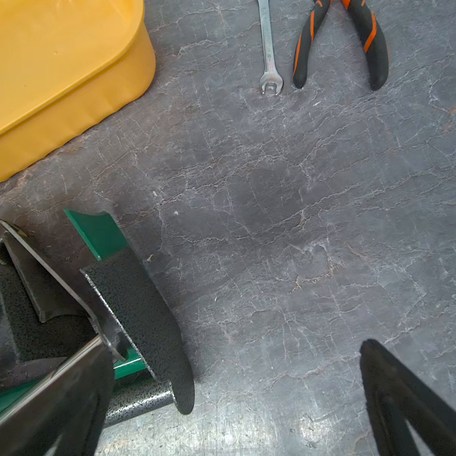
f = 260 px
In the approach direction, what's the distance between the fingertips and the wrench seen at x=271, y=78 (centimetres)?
24 cm
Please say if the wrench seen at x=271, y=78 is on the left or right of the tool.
right
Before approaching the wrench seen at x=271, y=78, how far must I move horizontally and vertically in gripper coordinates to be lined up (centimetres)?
4 cm right; 9 cm up
